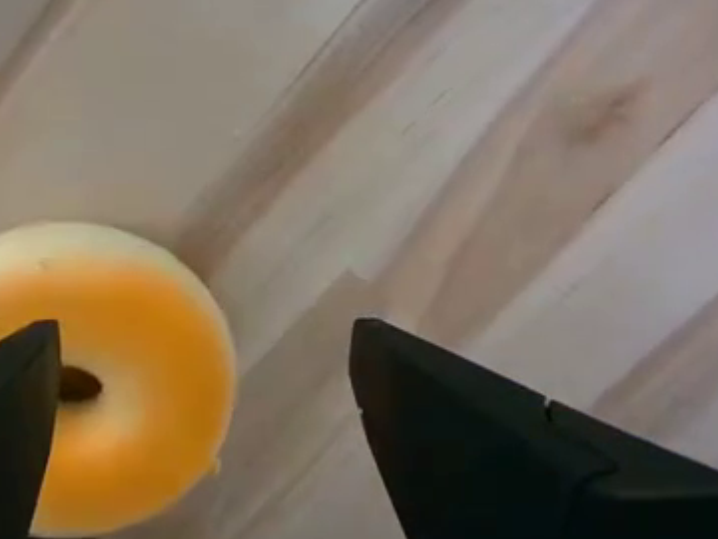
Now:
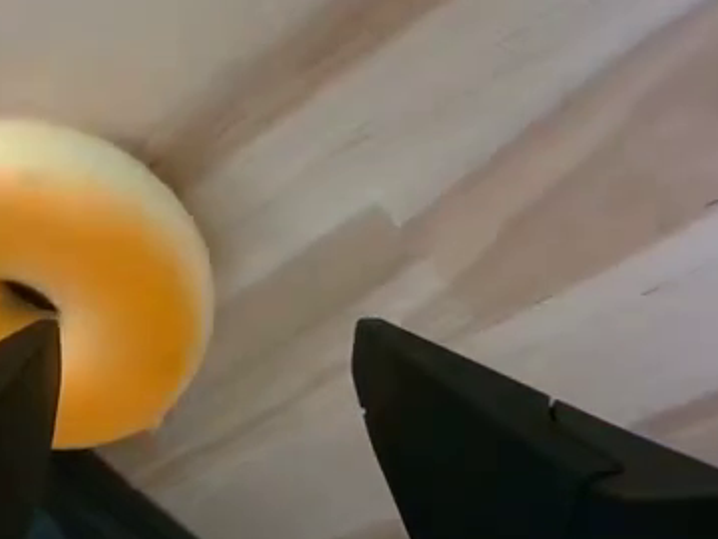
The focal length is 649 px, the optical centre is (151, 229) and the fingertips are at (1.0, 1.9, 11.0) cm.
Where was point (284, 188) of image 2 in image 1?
[277, 268]
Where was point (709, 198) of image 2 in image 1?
[584, 213]
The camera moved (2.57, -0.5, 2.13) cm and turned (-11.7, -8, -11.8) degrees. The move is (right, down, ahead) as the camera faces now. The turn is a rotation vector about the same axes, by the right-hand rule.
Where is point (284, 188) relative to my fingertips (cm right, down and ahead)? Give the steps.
Same point in image 1: (277, 268)
Lens distortion: small
Corrected for the turn = (277, 268) rotated by (11.7, 8, 11.8) degrees = (377, 170)
Shift in x = 377 - 284 = 93 px
Pixels from centre = 377 - 151 = 226 px
Depth = (focal length * move right - pixels from centre * move ahead) / shift = (649 * 2.57 - 226 * 2.13) / 93 = (1667.93 - 481.38) / 93 = 1186.55 / 93 = 12.8 cm
Right of the camera = (x - centre x) * depth / focal length = (284 - 151) * 12.8 / 649 = 2.6 cm
Down from the camera = (y - centre y) * depth / focal length = (188 - 229) * 12.8 / 649 = -0.8 cm
From the fingertips = (right, down, depth) - fingertips = (2.6, -0.8, 12.8) - (1.0, 1.9, 11.0) = (1.6, -2.7, 1.8) cm
Would the fingertips close on that exact spot? no
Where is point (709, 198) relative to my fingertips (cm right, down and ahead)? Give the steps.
Same point in image 1: (584, 213)
Lens distortion: small
Corrected for the turn = (584, 213) rotated by (11.7, 8, 11.8) degrees = (743, 181)
Shift in x = 743 - 709 = 34 px
Pixels from centre = 743 - 151 = 592 px
Depth = (focal length * move right - pixels from centre * move ahead) / shift = (649 * 2.57 - 592 * 2.13) / 34 = (1667.93 - 1260.96) / 34 = 406.97 / 34 = 12.0 cm
Right of the camera ≈ 10.5 cm
Down from the camera ≈ -0.6 cm
From the fingertips = (right, down, depth) - fingertips = (10.5, -0.6, 12.0) - (1.0, 1.9, 11.0) = (9.5, -2.5, 1.0) cm
Would the fingertips close on that exact spot? no
